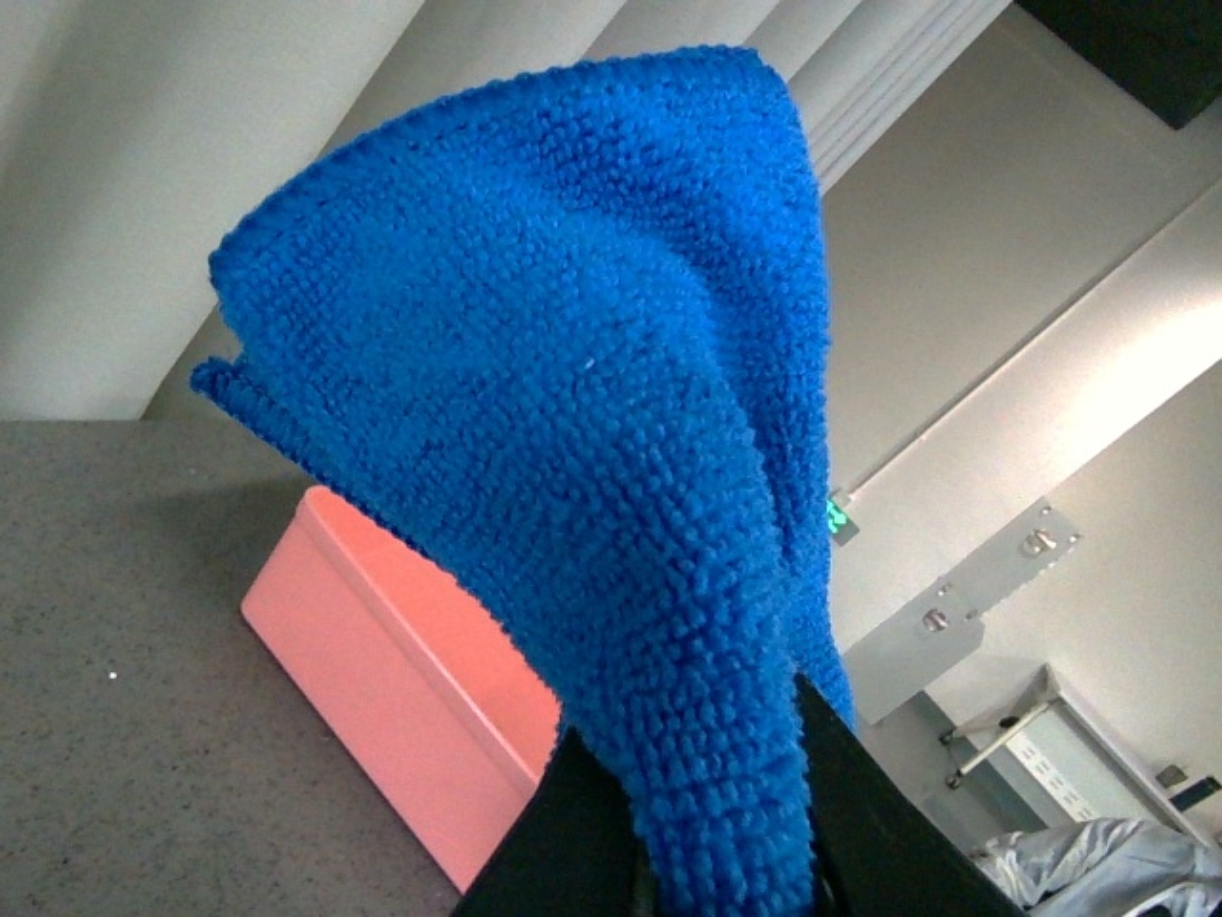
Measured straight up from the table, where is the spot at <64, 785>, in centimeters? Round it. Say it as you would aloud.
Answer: Zero centimetres
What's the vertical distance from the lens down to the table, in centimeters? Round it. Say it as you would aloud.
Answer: Thirty-six centimetres
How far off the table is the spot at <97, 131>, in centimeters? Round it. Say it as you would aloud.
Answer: Twenty centimetres
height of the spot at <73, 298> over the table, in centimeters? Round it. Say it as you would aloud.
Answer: Ten centimetres
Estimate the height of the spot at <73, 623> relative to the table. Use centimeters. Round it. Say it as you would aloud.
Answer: Zero centimetres
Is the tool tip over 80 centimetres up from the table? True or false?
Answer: False
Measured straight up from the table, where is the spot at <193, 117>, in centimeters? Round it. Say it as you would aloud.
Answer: Twenty-three centimetres
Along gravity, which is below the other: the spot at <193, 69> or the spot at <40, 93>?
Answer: The spot at <40, 93>
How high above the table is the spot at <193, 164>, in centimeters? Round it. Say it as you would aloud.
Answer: Twenty-one centimetres
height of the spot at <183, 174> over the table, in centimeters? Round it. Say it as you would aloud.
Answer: Twenty centimetres
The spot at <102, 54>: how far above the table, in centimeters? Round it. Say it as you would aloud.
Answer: Twenty-four centimetres
